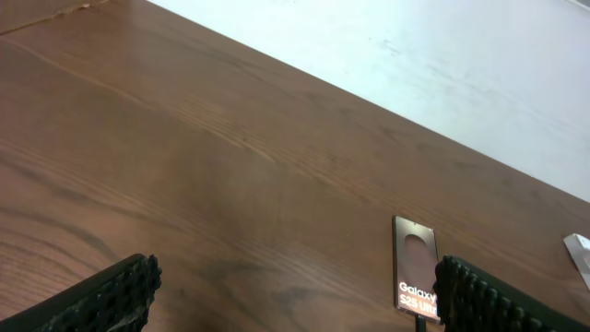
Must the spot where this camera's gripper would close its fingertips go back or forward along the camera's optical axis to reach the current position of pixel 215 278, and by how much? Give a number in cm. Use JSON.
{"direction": "forward", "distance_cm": 26.3}

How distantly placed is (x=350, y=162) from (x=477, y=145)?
0.421 m

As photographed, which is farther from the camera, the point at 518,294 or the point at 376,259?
the point at 376,259

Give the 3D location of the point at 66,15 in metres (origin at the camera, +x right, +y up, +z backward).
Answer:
(-0.470, 0.309, -0.604)

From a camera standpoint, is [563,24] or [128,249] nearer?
[128,249]

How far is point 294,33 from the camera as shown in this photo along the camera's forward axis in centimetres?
71.5

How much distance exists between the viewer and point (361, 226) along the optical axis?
0.490 m

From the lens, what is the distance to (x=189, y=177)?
1.452ft

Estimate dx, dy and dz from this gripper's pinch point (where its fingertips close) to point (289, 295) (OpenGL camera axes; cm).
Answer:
(-0.9, -12.8, -28.0)

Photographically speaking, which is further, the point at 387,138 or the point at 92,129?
the point at 387,138

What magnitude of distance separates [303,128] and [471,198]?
0.393m

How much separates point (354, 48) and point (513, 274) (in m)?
0.563

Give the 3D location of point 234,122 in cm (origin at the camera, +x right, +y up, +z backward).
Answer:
(-11.6, 8.3, -55.5)

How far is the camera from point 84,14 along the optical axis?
0.626 meters

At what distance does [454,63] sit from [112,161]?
70.5 centimetres

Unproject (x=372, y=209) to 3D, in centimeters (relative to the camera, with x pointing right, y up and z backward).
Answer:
(13.1, -7.5, -52.2)

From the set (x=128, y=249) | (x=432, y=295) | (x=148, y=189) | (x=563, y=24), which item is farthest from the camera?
(x=563, y=24)

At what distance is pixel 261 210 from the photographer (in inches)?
17.55

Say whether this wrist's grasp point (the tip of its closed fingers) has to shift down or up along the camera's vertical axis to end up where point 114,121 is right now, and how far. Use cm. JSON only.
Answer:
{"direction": "up", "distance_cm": 10.5}

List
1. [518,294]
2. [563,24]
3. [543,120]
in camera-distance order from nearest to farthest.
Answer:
[518,294]
[563,24]
[543,120]

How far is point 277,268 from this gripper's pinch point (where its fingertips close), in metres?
0.315

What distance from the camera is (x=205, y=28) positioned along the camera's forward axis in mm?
753

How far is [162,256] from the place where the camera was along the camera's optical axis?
1.167 feet

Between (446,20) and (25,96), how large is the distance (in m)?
0.772

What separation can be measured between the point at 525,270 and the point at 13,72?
0.934 m

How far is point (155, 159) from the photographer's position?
17.48 inches

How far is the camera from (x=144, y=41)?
62.9 centimetres
